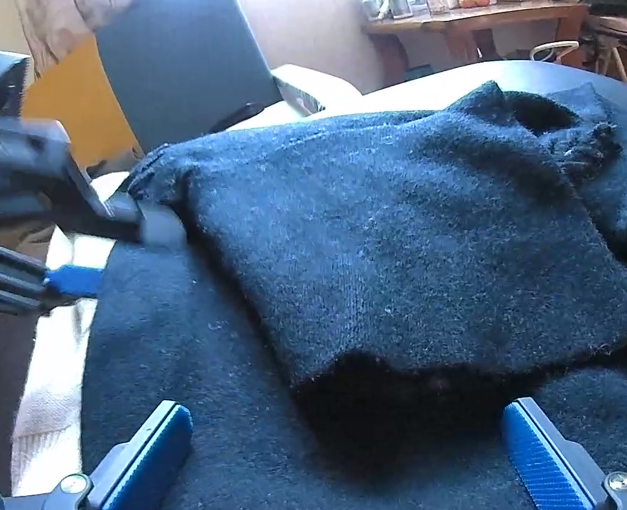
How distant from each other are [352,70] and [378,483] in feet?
4.294

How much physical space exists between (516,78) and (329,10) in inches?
37.99

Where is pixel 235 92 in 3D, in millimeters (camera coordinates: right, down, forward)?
(-206, -421, 897)

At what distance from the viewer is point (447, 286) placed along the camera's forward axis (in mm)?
126

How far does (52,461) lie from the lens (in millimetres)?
145

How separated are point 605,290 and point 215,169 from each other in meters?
0.226

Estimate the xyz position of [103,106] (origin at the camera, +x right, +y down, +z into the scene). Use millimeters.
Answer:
(-573, -410, 852)

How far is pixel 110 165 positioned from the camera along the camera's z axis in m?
0.847

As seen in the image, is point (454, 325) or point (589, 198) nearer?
point (454, 325)

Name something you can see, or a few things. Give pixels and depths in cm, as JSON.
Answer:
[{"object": "dark navy sweater", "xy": [407, 260], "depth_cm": 13.8}]

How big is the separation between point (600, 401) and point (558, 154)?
0.127m

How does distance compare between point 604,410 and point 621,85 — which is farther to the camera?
point 621,85

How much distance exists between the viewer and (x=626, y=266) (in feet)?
0.391

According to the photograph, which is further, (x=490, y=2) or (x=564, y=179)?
(x=490, y=2)

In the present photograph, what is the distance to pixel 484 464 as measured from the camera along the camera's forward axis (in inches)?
3.50

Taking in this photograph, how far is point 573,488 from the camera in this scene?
0.056m

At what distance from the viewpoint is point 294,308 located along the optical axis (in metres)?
0.133

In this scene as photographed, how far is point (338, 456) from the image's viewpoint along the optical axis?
4.05 inches
